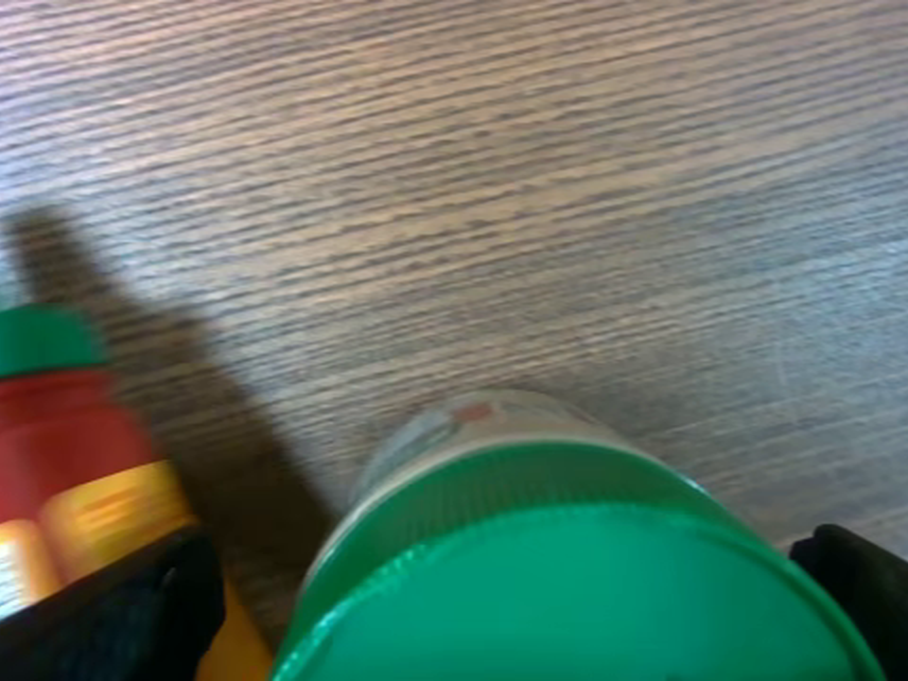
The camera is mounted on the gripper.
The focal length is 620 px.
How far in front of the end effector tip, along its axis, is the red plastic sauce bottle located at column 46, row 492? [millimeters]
8 millimeters.

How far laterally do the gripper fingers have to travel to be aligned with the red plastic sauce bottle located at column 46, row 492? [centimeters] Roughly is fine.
8 centimeters left.

